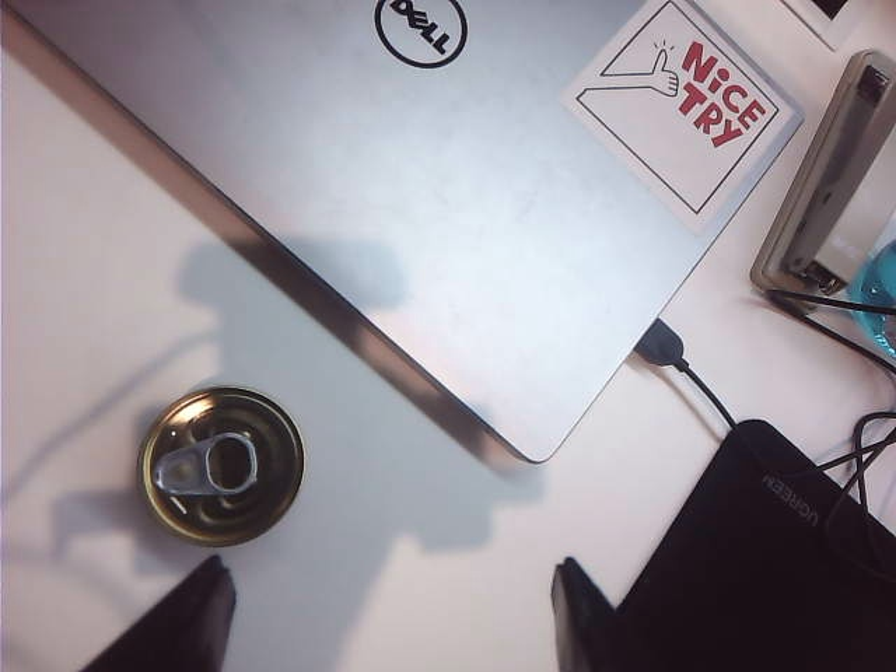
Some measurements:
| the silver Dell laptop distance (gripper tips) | 21 cm |
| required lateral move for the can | left |
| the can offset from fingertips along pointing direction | 10 cm |
